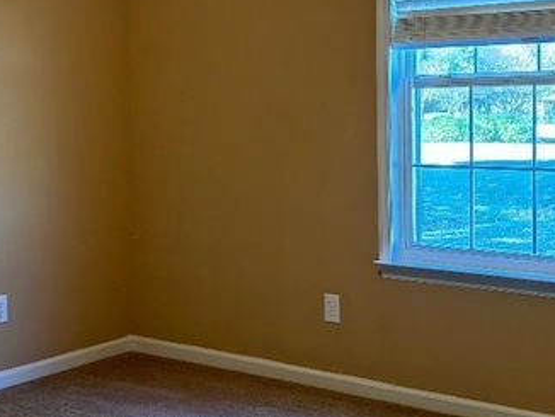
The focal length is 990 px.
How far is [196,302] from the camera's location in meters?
4.85

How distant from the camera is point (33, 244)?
460 cm

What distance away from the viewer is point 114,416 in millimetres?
4074

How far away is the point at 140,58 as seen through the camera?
4926mm

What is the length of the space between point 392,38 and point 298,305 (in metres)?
1.28

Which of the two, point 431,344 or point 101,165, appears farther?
point 101,165

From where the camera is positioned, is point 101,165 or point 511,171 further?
point 101,165

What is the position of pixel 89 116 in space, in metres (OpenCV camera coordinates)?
(-0.93, -0.45, 4.82)

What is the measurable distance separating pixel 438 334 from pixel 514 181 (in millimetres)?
709

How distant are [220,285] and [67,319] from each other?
769mm

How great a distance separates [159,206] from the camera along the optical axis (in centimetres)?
495

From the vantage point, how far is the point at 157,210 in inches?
195

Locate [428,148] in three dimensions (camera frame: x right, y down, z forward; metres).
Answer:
(0.62, -0.25, 4.07)

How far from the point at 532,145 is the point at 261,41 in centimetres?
134

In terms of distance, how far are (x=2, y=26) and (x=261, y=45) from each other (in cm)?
117

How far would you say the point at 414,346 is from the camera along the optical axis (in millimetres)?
4151

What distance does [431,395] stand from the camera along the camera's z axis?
4107mm

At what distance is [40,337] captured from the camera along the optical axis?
4.65 meters

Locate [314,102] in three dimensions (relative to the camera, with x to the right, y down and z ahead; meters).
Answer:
(0.16, -0.46, 4.32)

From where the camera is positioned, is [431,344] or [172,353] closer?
[431,344]

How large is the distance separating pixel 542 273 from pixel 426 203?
558 millimetres
